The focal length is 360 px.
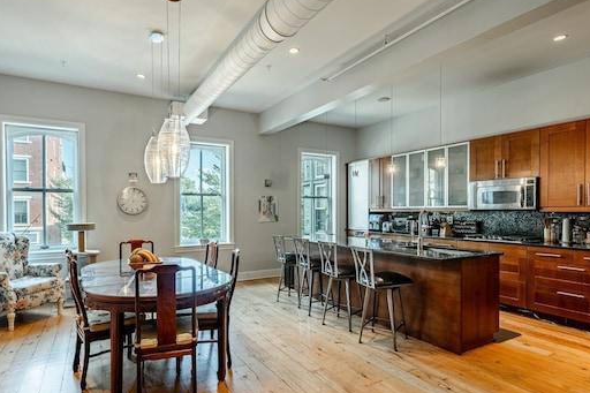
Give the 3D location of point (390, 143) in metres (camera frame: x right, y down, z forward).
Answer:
(1.89, -1.04, 7.24)

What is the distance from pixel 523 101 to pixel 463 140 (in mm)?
963

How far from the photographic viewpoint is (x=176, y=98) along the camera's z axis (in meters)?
5.92

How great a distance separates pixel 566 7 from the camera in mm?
2638

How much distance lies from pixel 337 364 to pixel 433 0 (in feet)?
10.5

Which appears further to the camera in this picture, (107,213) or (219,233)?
(219,233)

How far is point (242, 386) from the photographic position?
2.64 metres

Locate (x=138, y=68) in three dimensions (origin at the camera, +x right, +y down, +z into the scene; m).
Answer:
(-2.01, -1.64, 4.70)

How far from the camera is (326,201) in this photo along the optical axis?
7809 mm

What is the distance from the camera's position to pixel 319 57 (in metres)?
4.36

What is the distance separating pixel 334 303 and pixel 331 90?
112 inches

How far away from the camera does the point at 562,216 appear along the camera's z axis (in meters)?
4.68

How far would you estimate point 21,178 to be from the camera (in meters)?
5.05

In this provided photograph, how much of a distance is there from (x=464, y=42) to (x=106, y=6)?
3.14 m

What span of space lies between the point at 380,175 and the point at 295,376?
16.2 feet

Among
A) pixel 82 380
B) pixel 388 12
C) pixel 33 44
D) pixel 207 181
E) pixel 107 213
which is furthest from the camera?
pixel 207 181

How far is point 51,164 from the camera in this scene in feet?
17.2

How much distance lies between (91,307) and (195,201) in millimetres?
3947

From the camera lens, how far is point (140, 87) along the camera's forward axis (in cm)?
539

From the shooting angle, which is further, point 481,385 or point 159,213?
point 159,213

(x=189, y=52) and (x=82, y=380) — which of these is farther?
(x=189, y=52)

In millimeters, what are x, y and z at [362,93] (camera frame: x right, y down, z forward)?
(830, -1259, 4514)

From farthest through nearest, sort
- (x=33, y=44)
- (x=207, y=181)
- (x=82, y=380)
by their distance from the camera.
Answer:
(x=207, y=181)
(x=33, y=44)
(x=82, y=380)
